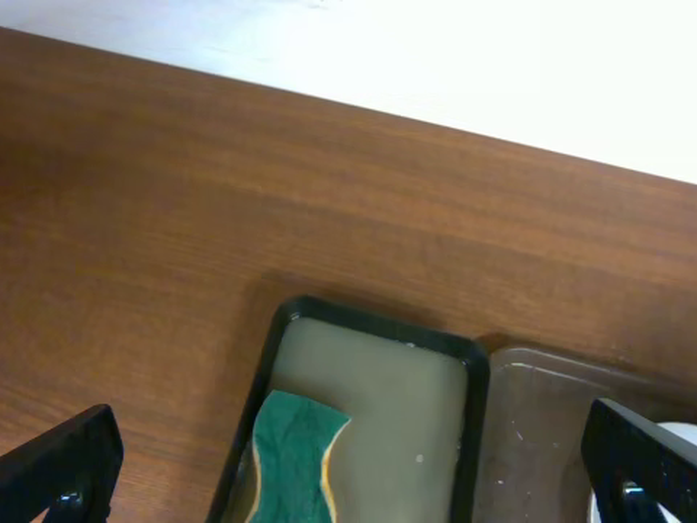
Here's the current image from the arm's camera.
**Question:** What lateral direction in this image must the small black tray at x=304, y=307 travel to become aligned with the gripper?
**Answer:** Right

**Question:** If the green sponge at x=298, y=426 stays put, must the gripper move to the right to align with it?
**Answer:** No

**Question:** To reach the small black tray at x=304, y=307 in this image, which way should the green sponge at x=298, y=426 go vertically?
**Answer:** Up

